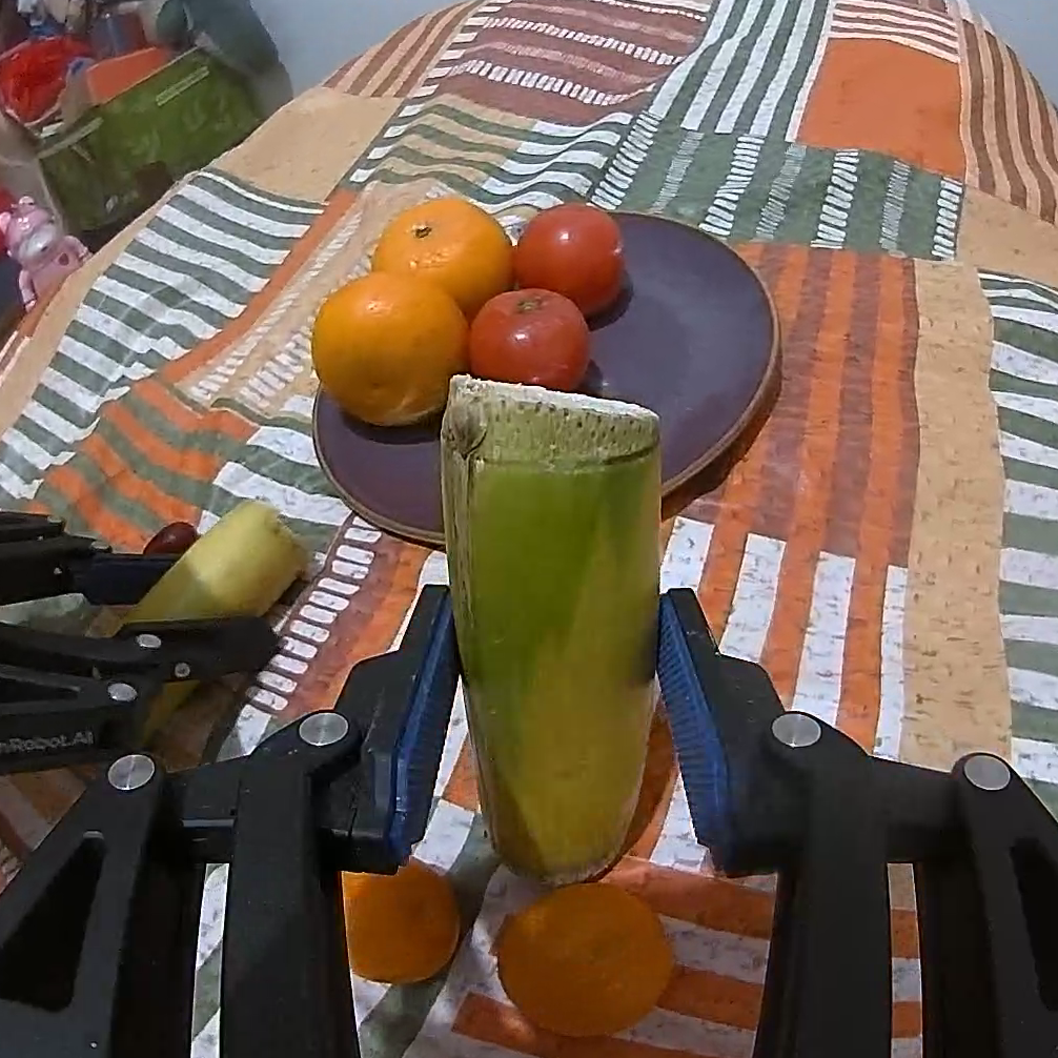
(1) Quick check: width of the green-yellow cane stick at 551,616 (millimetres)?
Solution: Around 33 mm
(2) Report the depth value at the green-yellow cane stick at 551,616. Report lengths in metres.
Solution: Around 0.095 m
